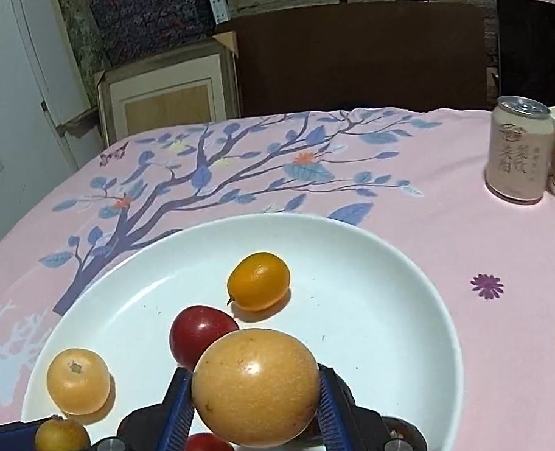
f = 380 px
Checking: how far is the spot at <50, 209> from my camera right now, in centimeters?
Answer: 47
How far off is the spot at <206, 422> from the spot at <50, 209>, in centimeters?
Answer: 48
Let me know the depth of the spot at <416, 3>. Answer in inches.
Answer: 38
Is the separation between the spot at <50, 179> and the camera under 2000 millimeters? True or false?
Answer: true
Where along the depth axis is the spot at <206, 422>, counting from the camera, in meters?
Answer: 0.10
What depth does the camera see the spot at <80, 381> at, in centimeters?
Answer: 18
